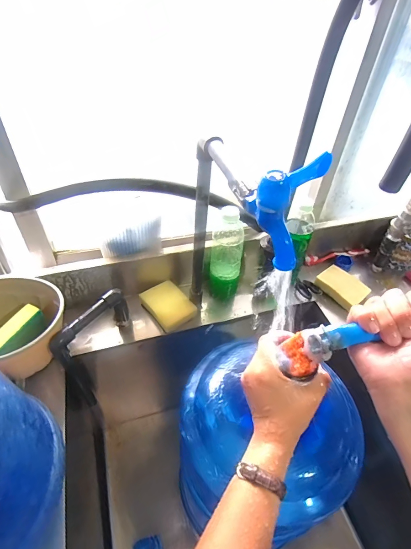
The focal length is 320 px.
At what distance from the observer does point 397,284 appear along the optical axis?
2.524 ft

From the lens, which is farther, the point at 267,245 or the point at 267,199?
the point at 267,245

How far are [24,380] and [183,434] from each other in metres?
0.30

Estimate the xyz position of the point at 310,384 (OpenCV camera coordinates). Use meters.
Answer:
(0.115, 0.120, 0.349)

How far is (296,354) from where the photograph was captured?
0.35 metres

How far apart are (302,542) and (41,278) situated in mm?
780

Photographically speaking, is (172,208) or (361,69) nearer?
(361,69)

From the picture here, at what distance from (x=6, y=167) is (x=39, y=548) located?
563 millimetres

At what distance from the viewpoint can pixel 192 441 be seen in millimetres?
414

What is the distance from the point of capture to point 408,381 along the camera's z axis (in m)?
0.29

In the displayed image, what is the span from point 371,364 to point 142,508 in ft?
2.21

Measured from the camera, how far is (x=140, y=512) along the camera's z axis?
0.71 metres

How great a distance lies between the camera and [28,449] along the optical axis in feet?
1.14

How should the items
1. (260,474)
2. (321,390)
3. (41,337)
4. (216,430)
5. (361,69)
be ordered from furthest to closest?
(361,69) > (41,337) > (216,430) > (321,390) > (260,474)

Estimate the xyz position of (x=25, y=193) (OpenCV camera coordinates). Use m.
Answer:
(-0.335, -0.151, 0.593)

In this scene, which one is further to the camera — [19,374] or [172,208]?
[172,208]

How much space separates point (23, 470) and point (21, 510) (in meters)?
0.05

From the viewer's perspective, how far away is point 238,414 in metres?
0.41

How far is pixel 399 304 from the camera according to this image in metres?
0.31

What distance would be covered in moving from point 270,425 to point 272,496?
6.2cm

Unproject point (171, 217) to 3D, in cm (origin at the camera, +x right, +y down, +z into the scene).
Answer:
(-8.4, -14.0, 77.5)

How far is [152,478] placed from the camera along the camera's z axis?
76.3 cm

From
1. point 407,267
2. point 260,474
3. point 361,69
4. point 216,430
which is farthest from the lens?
point 407,267
